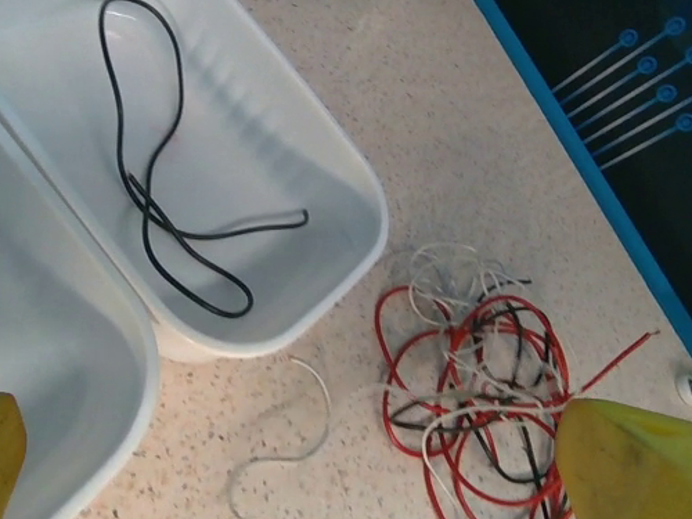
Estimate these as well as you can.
<question>Quick one: lateral offset from the jaws to the white tray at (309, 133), in cm?</question>
<answer>Right by 1.1 centimeters.</answer>
<question>how far do I still have to push forward to be even with the white tray
In cm, please.</question>
<answer>About 25.3 centimeters.</answer>
